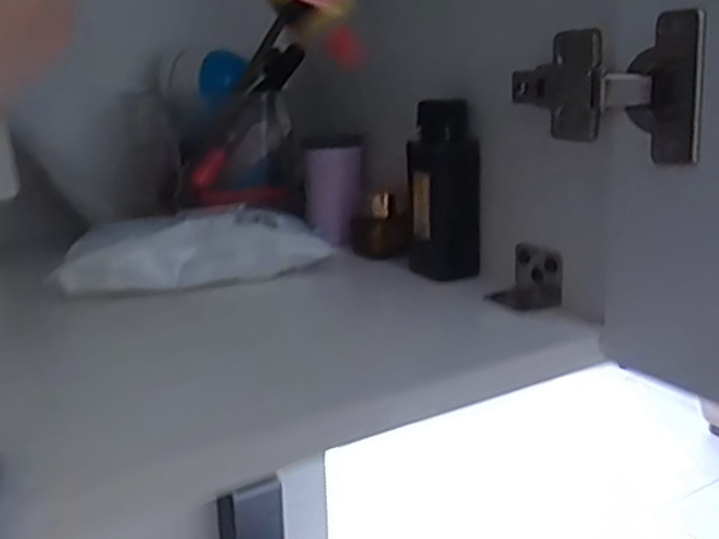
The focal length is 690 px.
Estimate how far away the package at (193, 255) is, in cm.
39.9
